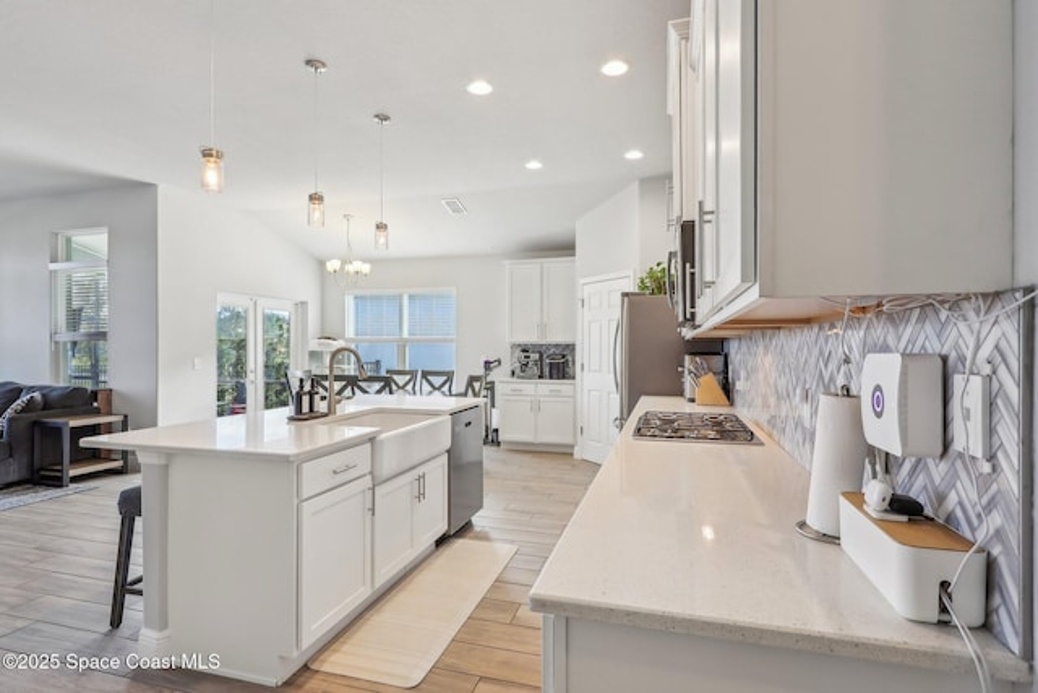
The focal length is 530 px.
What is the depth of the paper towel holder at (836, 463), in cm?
97.2
